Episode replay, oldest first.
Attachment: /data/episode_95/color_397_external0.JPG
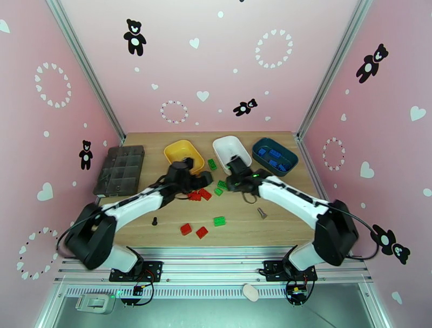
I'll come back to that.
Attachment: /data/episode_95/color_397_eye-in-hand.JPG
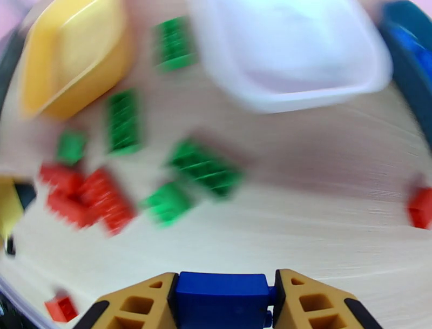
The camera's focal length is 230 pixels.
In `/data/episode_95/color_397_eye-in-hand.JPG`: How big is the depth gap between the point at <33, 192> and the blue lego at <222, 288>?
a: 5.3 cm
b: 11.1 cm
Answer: a
